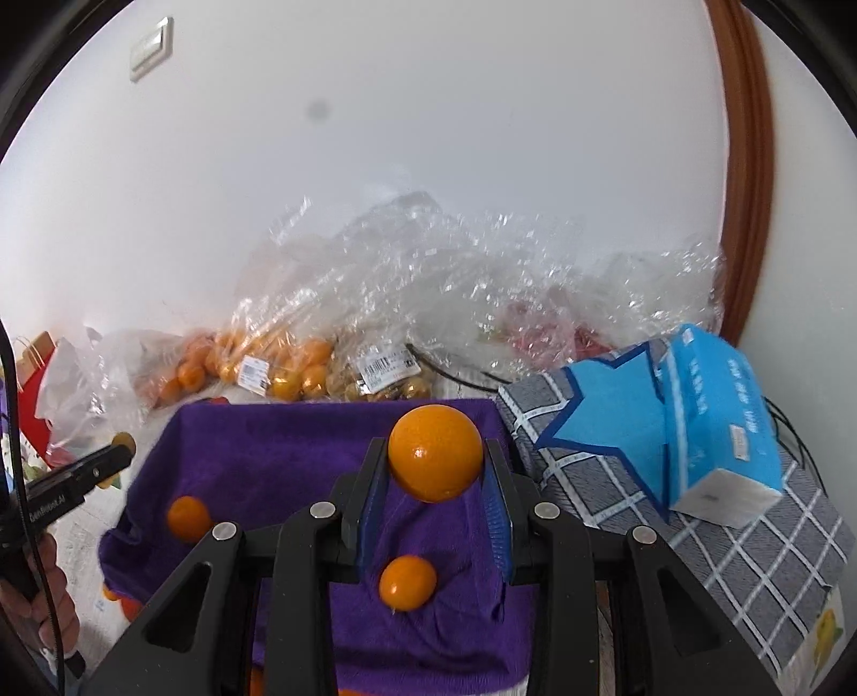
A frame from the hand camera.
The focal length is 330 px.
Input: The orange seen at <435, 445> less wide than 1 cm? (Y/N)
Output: N
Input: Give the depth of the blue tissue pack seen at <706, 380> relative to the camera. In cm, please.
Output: About 17.7 cm from the camera.
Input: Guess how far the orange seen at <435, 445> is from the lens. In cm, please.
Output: 10.1 cm or so.
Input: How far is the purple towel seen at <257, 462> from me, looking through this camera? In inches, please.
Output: I'd estimate 10.3 in.
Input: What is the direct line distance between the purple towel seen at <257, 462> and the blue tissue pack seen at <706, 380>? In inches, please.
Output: Around 14.8 in, point to point.
